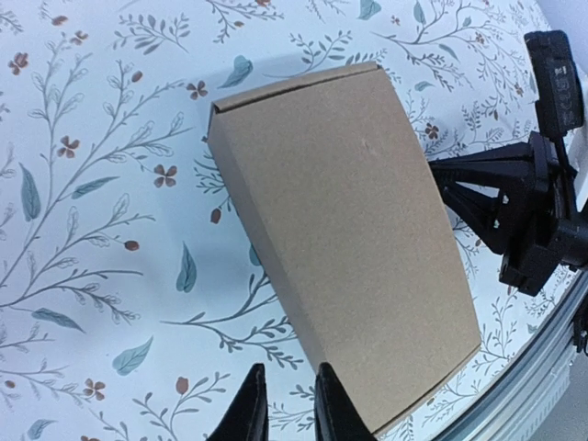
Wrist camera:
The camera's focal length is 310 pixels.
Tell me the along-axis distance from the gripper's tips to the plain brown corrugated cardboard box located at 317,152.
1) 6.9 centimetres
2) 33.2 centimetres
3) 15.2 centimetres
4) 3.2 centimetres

1) 6.9 centimetres

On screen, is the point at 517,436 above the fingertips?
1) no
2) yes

1) no

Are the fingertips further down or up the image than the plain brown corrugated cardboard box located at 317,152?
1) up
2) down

2) down

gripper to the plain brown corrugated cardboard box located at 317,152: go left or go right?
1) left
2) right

2) right

